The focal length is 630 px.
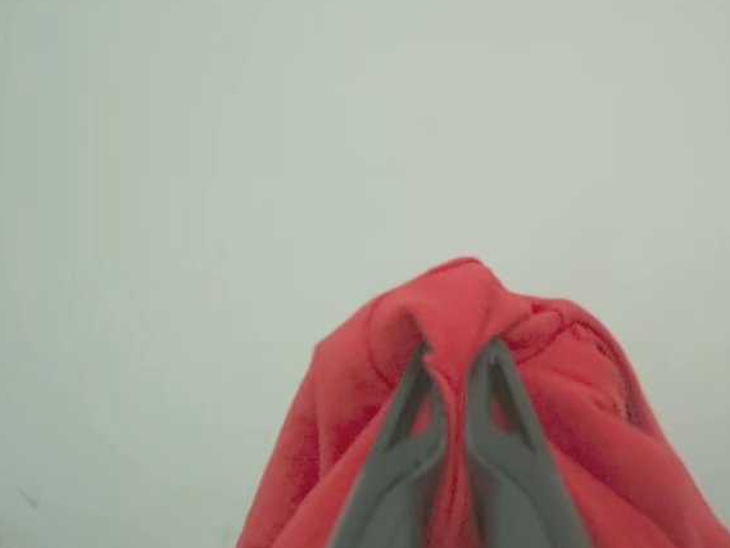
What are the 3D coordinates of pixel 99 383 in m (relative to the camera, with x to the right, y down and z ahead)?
(-0.245, 0.103, 0.605)

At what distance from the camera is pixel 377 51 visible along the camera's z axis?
15.94 inches

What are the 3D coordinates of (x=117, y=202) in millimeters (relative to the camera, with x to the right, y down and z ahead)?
(-194, -55, 530)

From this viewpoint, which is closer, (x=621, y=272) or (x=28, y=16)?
(x=621, y=272)

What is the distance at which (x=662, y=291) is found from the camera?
1.202 feet

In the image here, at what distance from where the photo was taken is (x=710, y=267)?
0.35m

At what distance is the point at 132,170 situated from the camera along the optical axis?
1.686 ft

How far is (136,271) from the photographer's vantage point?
543 millimetres

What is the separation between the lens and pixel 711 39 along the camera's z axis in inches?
12.74

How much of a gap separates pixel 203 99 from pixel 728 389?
15.94 inches

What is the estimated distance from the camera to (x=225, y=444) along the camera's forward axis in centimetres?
56.2

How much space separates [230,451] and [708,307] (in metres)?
0.41

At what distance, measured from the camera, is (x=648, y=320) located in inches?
14.76

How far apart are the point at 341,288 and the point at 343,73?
0.14m

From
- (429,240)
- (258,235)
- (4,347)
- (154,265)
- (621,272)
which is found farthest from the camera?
(4,347)

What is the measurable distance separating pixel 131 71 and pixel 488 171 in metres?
0.27

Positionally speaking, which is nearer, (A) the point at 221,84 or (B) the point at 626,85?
(B) the point at 626,85

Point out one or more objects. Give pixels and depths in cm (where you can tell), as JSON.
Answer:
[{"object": "white wall", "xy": [717, 41], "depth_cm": 32.2}, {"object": "crumpled garment", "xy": [615, 490]}]
